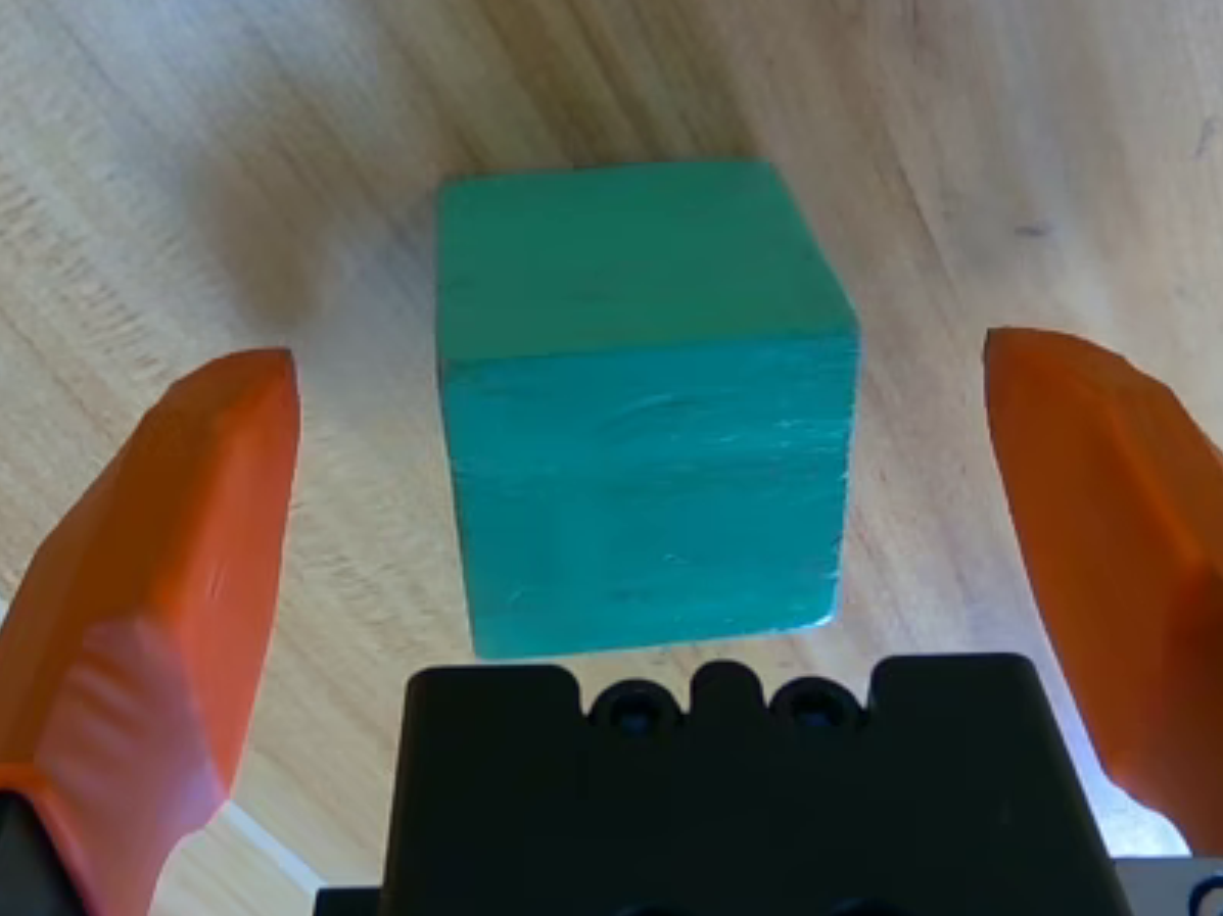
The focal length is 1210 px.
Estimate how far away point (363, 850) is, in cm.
21.2
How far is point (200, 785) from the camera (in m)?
0.10
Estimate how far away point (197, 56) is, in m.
0.14
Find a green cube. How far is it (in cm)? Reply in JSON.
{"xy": [642, 396], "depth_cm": 11.5}
